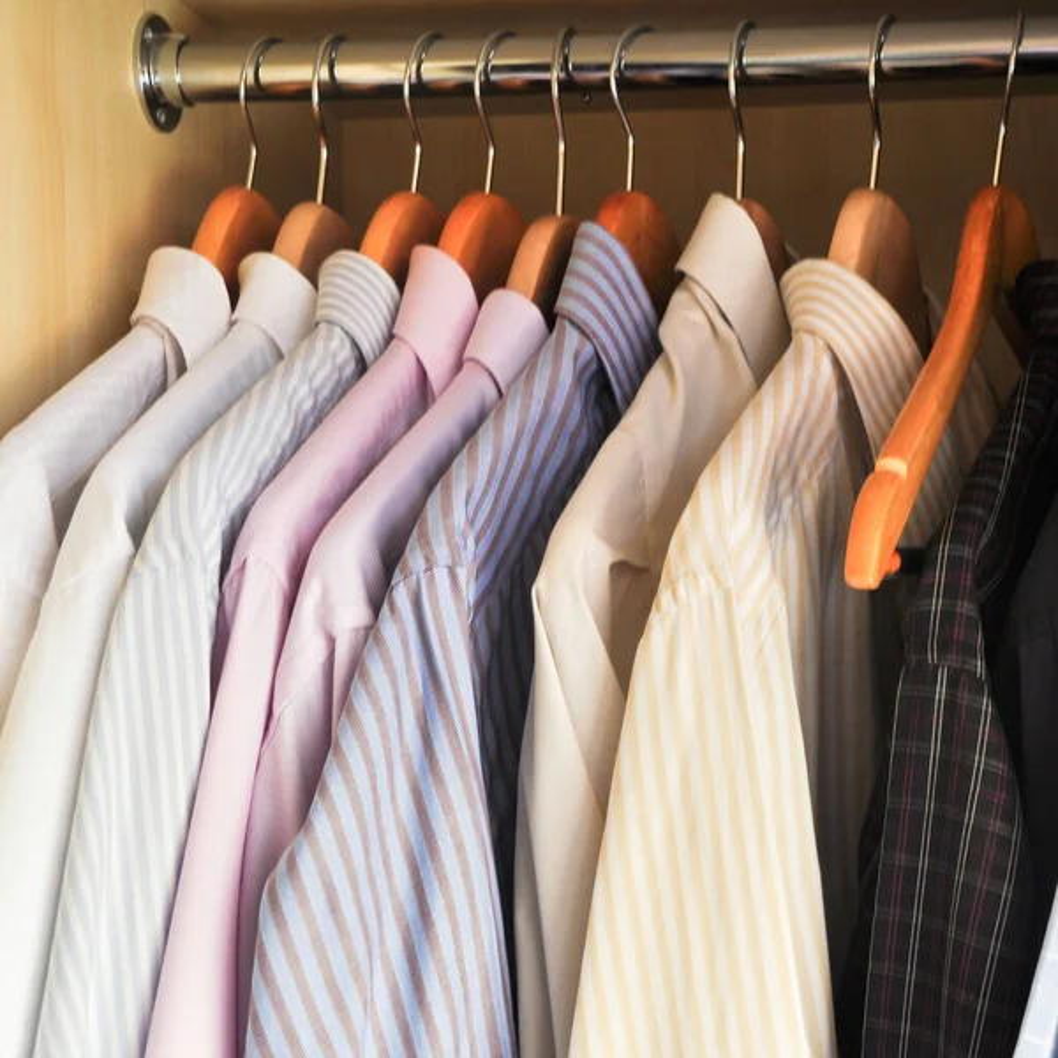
> Camera distance of the hanger hook at (558, 108)?
Options: 2.803m | 0.267m | 1.280m | 0.585m
1.280m
> how big is the rod mounting bracket lengthwise
Options: 0.133m | 0.070m | 0.019m | 0.037m
0.070m
> how far away is the shirt collar at (856, 339) from the camera in this shot
Options: 0.635m | 1.158m
1.158m
